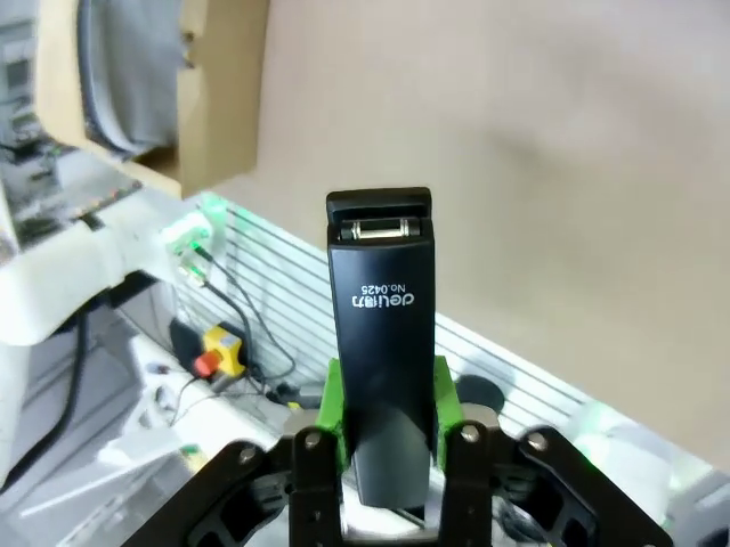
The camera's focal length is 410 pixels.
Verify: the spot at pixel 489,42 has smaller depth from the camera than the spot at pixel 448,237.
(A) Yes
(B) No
(A)
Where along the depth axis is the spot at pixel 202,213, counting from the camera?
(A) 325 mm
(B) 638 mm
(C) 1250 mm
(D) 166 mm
(B)
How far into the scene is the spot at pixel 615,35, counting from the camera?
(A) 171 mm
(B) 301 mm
(A)
